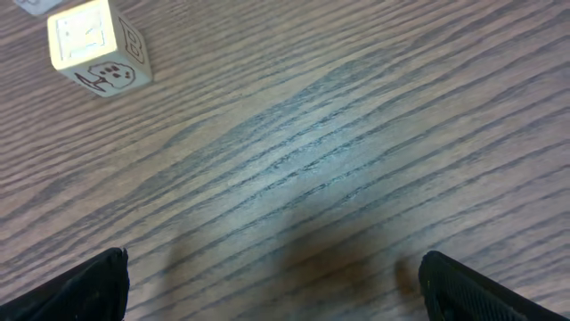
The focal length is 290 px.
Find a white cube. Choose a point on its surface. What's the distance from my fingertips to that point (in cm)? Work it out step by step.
Where the fingertips would meet: at (281, 265), depth ≈ 9.5 cm
White cube: at (98, 45), depth ≈ 12.7 cm
Ahead = object depth - fingertip depth = 12.7 - 9.5 = 3.2 cm
Right of the fingertips ≈ -8.1 cm
Down from the fingertips ≈ -8.5 cm
Total distance = √(ahead² + right² + down²) = √(3.2² + (-8.1)² + (-8.5)²) = 12.2 cm
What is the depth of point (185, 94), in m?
0.15
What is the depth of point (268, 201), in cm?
13.5
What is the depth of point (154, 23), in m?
0.16
